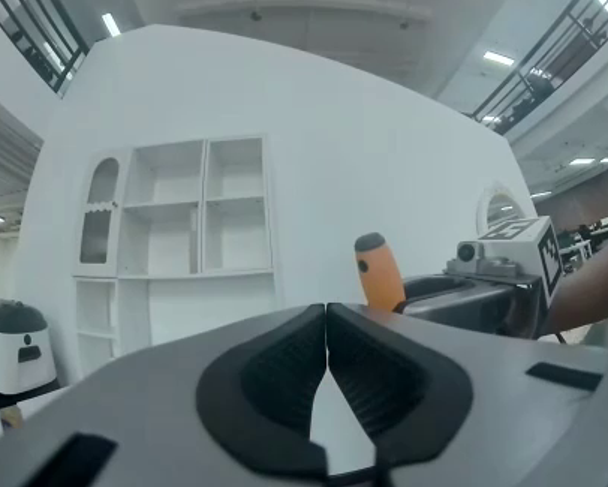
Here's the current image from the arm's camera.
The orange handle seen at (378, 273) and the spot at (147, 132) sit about 1.71 metres from each other.
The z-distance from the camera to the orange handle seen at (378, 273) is 0.14 metres.
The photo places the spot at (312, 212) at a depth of 1.23 metres.
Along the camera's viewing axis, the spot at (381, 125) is 1.36 metres out.
